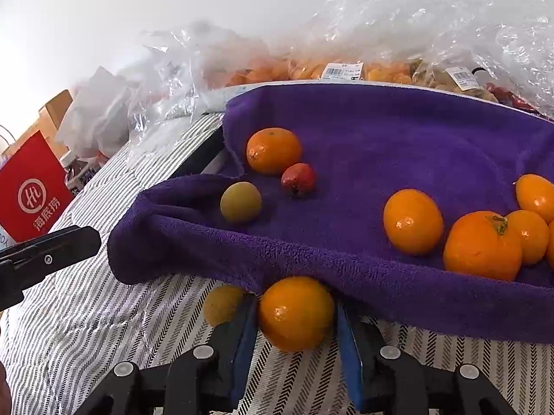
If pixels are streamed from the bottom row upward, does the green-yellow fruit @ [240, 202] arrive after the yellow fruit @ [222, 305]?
yes

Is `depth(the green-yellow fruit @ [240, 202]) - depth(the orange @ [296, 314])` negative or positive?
positive

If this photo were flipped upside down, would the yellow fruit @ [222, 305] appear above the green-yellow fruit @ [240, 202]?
yes

